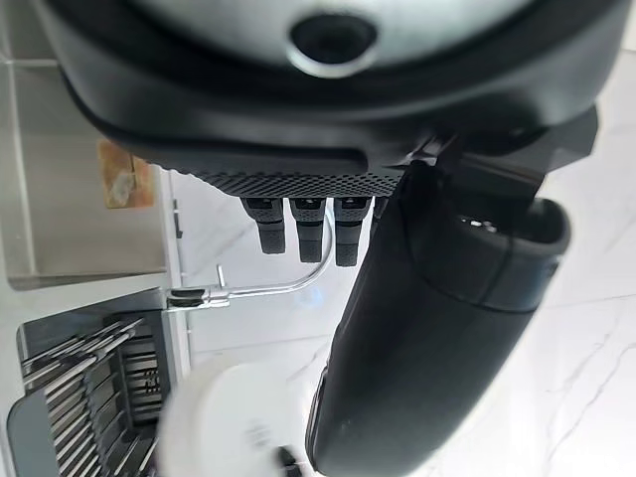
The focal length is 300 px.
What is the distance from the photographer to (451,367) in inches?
2.53

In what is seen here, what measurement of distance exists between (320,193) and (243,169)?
0.046 meters

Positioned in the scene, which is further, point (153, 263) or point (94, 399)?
point (153, 263)

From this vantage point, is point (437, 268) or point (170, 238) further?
point (170, 238)

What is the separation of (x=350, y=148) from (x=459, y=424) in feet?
0.227

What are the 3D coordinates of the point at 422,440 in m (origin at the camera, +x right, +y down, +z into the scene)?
(0.023, 0.047, 0.075)

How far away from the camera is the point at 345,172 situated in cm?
7.0

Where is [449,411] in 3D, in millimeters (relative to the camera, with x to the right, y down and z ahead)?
(27, 37, 70)

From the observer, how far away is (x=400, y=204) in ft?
0.201

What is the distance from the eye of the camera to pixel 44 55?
0.448 metres

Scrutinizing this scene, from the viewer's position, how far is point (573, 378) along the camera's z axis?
0.767m

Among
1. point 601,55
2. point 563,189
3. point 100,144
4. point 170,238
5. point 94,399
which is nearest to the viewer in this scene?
point 601,55

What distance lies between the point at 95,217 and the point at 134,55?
1.805 ft

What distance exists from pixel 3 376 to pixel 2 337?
0.067ft

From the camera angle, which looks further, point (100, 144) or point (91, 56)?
point (100, 144)

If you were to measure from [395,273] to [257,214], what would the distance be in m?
0.097

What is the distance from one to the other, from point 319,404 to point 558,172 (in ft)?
2.846

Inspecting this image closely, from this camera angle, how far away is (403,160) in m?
0.066

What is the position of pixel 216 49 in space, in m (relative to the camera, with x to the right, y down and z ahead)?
(-0.019, -0.033, 0.049)

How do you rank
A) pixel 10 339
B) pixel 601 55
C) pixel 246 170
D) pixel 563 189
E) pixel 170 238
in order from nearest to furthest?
1. pixel 601 55
2. pixel 246 170
3. pixel 10 339
4. pixel 170 238
5. pixel 563 189

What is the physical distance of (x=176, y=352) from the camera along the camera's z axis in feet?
1.631

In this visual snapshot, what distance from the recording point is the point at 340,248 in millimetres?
188

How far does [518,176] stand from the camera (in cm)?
5.6
